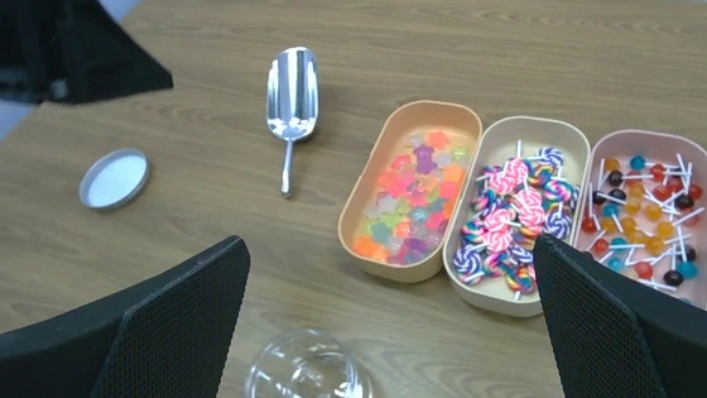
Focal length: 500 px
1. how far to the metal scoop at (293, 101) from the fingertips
Approximately 44.2 centimetres
